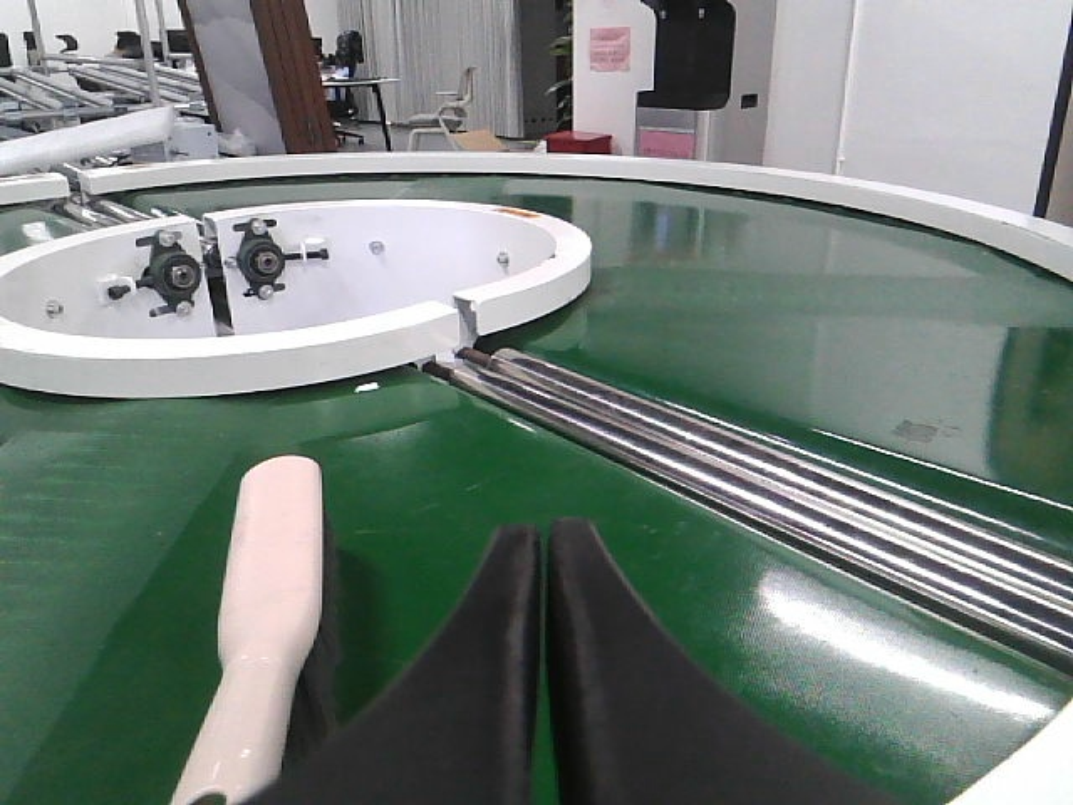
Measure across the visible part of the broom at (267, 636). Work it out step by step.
Physical size ≈ 3.3 cm
Opposite edges: (218, 626), (313, 646)
Size in pixels = √((313 − 218)² + (646 − 626)²) = 97 px
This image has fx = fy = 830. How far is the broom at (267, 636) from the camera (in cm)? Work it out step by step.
Depth = focal length × physical size ÷ size in pixels = 830 × 3.3 ÷ 97 = 28.2 cm
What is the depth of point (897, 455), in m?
0.532
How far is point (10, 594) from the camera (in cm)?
40.6
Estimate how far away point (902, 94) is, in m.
3.248
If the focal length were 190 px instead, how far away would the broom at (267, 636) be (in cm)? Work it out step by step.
Depth = focal length × physical size ÷ size in pixels = 190 × 3.3 ÷ 97 = 6.5 cm
